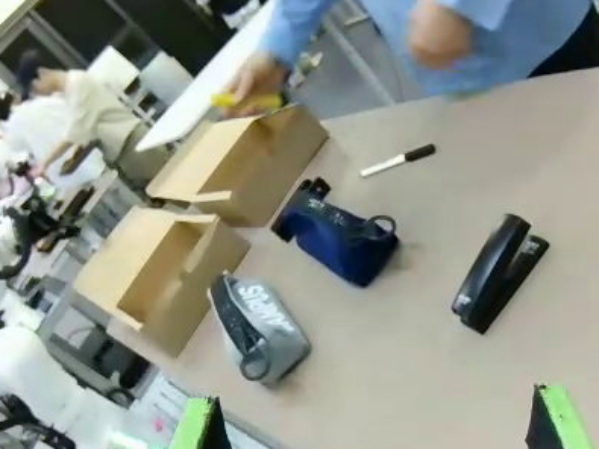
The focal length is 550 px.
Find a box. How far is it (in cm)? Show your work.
Location: (241, 167)
Endpoints: (202, 210), (289, 106)
Apparent size = √((289 − 202)² + (210 − 106)²) = 136 px
Physical size ≈ 23.7 cm
Distance = focal length × physical size / apparent size = 550 × 23.7 / 136 = 95.8 cm
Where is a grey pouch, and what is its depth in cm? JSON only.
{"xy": [269, 343], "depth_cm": 64.4}
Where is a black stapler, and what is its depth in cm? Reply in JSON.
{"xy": [507, 258], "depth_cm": 50.8}
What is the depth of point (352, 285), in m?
0.679
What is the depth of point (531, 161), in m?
0.609
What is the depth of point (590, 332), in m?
0.444
